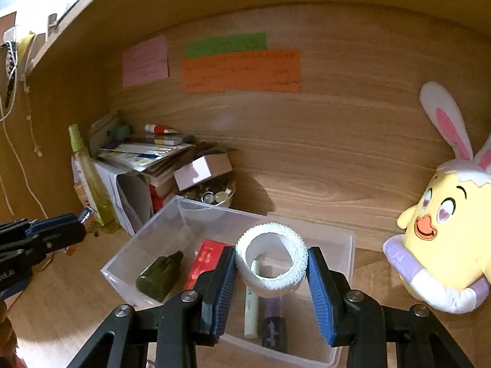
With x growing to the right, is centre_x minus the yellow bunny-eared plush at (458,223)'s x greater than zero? No
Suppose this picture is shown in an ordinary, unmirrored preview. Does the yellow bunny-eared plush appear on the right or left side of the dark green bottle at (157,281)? Right
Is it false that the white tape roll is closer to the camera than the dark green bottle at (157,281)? No
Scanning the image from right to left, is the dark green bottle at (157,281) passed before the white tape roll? No
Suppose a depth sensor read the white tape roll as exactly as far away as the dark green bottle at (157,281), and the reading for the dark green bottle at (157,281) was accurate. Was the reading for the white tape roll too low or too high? Too high
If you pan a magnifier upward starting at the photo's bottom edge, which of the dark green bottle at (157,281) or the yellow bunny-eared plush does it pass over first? The dark green bottle
